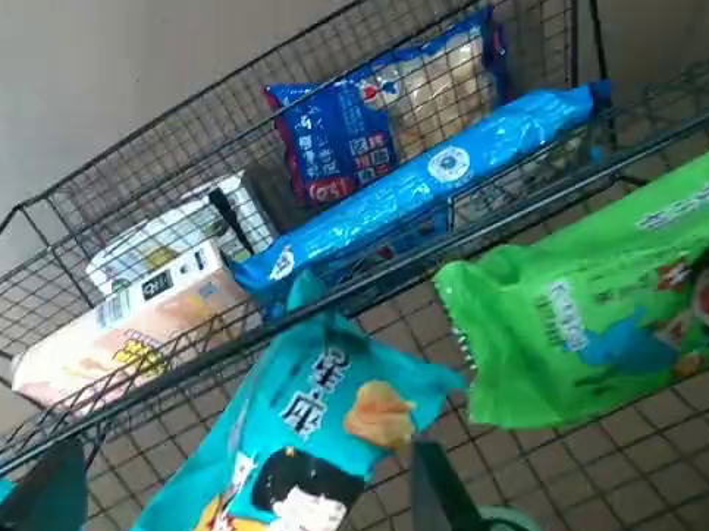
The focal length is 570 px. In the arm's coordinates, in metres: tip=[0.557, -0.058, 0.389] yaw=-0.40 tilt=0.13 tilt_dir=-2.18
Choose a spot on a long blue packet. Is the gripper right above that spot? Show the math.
Long blue packet: at (247, 517)
Where the gripper would land: (252, 447)
Offset right in the picture ~ -0.001 m
Offset up in the picture ~ -0.016 m
Picture right, in the arm's axes = (cos(yaw), sin(yaw)) = (cos(-0.40), sin(-0.40)) = (0.921, -0.389)
Picture up, in the arm's axes = (-sin(yaw), cos(yaw)) = (0.389, 0.921)
Move = offset right * picture right + offset up * picture up = -0.001 * (0.921, -0.389) + (-0.016) * (0.389, 0.921) = (-0.007, -0.014) m
Target = tip + move = (0.557, -0.058) + (-0.007, -0.014) = (0.550, -0.072) m
Distance to move = sqrt((-0.007)**2 + (-0.014)**2) = 0.016 m
Lined up (within 0.02 m)? 0.016 < 0.02, so yes
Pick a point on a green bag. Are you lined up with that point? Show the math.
Green bag: at (580, 320)
Where the gripper would land: (252, 447)
Offset right in the picture ~ 0.081 m
Offset up in the picture ~ 0.040 m
Picture right, in the arm's axes = (cos(yaw), sin(yaw)) = (cos(-0.40), sin(-0.40)) = (0.921, -0.389)
Picture up, in the arm's axes = (-sin(yaw), cos(yaw)) = (0.389, 0.921)
Move = offset right * picture right + offset up * picture up = 0.081 * (0.921, -0.389) + 0.040 * (0.389, 0.921) = (0.090, 0.005) m
Target = tip + move = (0.557, -0.058) + (0.090, 0.005) = (0.647, -0.053) m
Distance to move = sqrt(0.090**2 + 0.005**2) = 0.090 m
Lined up (within 0.02 m)? 0.090 >= 0.02, so no
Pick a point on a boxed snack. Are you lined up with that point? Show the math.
Boxed snack: at (121, 338)
Where the gripper would land: (252, 447)
Offset right in the picture ~ -0.096 m
Offset up in the picture ~ -0.045 m (measured in the arm's xy plane; from this camera angle, the point appears above the landing spot)
Picture right, in the arm's axes = (cos(yaw), sin(yaw)) = (cos(-0.40), sin(-0.40)) = (0.921, -0.389)
Picture up, in the arm's axes = (-sin(yaw), cos(yaw)) = (0.389, 0.921)
Move = offset right * picture right + offset up * picture up = -0.096 * (0.921, -0.389) + (-0.045) * (0.389, 0.921) = (-0.106, -0.004) m
Target = tip + move = (0.557, -0.058) + (-0.106, -0.004) = (0.451, -0.062) m
Distance to move = sqrt((-0.106)**2 + (-0.004)**2) = 0.106 m
Lined up (within 0.02 m)? 0.106 >= 0.02, so no
